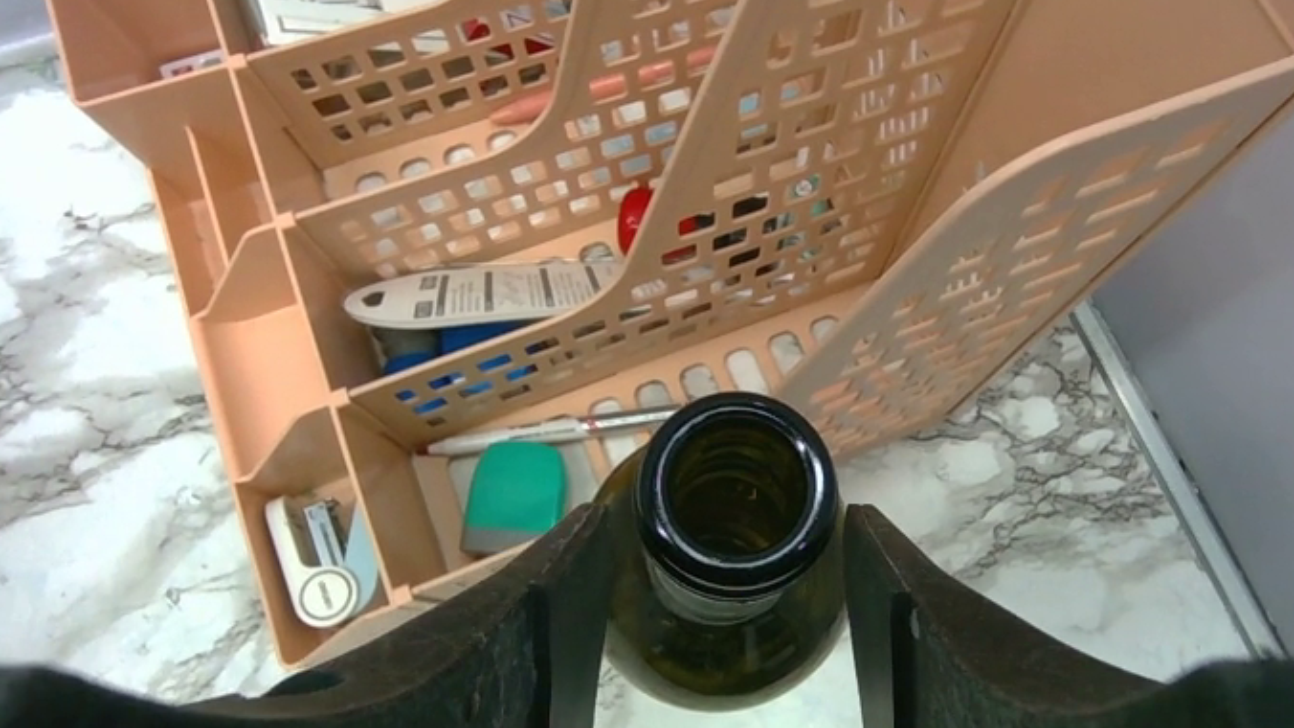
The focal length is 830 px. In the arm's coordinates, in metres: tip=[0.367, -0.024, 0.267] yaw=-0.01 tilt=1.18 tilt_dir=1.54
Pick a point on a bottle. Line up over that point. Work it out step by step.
Bottle: at (718, 499)
Where the gripper would land: (731, 522)
Error right in the picture ~ -0.002 m
Error up in the picture ~ 0.000 m
Picture right, in the arm's axes = (cos(yaw), sin(yaw)) = (cos(-0.01), sin(-0.01)) = (1.000, -0.010)
Picture up, in the arm's axes = (-sin(yaw), cos(yaw)) = (0.010, 1.000)
Move = error right * picture right + error up * picture up = -0.002 * (1.000, -0.010) + 0.000 * (0.010, 1.000) = (-0.002, 0.000) m
New position = tip + move = (0.367, -0.024) + (-0.002, 0.000) = (0.365, -0.024) m
Length of the move = sqrt((-0.002)**2 + 0.000**2) = 0.002 m
Already lined up (within 0.02 m)? 0.002 < 0.02, so yes
